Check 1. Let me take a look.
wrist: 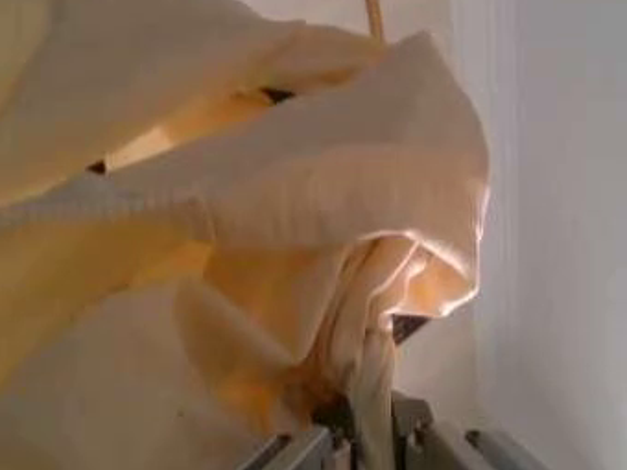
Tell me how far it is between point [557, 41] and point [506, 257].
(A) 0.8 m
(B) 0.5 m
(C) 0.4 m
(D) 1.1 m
(D) 1.1 m
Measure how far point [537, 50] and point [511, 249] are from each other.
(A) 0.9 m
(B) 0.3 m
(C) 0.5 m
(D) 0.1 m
(A) 0.9 m
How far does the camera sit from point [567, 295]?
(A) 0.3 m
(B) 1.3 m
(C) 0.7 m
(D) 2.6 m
(D) 2.6 m
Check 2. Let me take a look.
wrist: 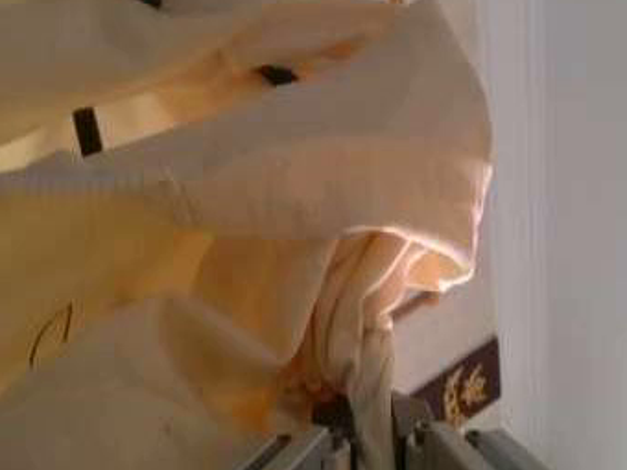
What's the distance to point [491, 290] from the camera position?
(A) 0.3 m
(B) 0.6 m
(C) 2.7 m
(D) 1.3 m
(C) 2.7 m
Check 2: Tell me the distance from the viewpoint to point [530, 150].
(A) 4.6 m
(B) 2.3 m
(B) 2.3 m
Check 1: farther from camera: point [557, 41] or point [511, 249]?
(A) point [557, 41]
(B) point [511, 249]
(B) point [511, 249]
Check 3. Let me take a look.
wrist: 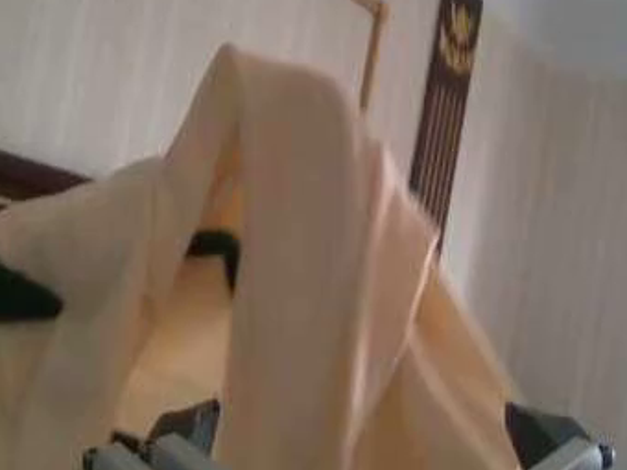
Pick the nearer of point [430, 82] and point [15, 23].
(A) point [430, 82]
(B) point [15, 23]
(B) point [15, 23]
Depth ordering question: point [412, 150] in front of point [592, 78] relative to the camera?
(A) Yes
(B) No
(A) Yes
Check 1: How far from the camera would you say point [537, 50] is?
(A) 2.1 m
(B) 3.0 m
(A) 2.1 m
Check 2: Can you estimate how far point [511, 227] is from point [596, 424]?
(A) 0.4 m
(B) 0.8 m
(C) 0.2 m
(B) 0.8 m
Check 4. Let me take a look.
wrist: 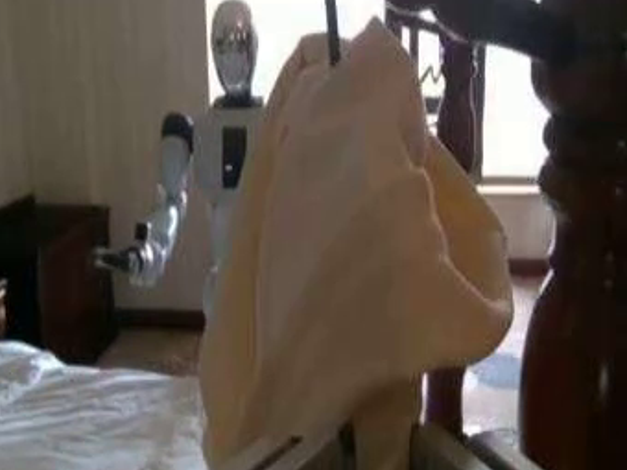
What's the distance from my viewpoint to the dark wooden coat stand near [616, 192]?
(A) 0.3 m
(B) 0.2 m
(A) 0.3 m
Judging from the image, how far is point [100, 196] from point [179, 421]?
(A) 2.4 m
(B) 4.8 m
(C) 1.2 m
(A) 2.4 m
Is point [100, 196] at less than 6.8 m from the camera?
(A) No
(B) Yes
(B) Yes
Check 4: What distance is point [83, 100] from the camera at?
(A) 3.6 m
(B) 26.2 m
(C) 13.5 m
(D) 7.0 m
(A) 3.6 m
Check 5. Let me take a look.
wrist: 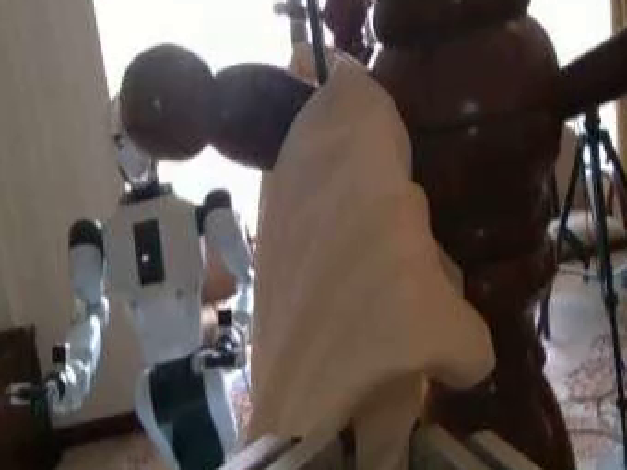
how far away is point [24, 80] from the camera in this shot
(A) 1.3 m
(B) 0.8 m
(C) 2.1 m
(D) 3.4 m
(D) 3.4 m
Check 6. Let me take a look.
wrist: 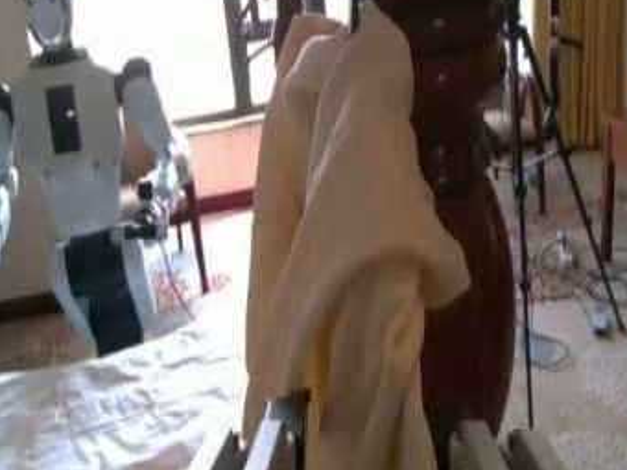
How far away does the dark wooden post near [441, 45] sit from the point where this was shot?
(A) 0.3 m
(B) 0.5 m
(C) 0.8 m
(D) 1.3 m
(A) 0.3 m
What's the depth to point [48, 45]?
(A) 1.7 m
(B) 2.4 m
(A) 1.7 m
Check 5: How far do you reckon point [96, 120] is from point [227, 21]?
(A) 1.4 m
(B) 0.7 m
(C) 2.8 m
(A) 1.4 m
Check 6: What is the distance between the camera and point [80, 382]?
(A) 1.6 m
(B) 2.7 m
(A) 1.6 m
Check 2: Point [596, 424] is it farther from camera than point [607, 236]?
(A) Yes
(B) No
(A) Yes
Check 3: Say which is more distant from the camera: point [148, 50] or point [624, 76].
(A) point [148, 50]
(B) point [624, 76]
(B) point [624, 76]
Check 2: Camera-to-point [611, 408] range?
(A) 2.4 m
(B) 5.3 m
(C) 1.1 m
(A) 2.4 m
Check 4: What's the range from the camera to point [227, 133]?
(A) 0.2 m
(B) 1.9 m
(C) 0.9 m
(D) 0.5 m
(B) 1.9 m
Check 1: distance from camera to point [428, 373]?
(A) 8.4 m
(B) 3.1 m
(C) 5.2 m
(B) 3.1 m
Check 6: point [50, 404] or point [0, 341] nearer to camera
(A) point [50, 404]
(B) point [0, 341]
(A) point [50, 404]
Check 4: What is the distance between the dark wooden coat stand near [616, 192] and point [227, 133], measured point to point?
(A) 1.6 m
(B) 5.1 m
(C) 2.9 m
(A) 1.6 m
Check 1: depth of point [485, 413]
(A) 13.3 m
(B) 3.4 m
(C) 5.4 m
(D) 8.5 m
(B) 3.4 m
